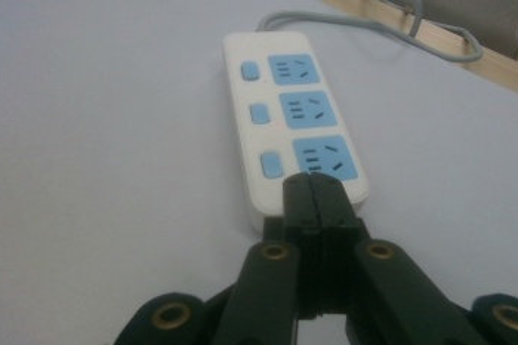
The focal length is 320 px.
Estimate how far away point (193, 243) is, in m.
0.191
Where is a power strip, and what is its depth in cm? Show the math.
Location: (293, 135)
Endpoints: (237, 133), (340, 117)
Size in the image = √((340 - 237)² + (133 - 117)²) = 104 px
True size ≈ 7.1 cm
Distance = focal length · true size / size in the image = 320 · 7.1 / 104 = 21.8 cm
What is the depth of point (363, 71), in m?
0.297
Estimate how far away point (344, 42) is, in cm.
32.0
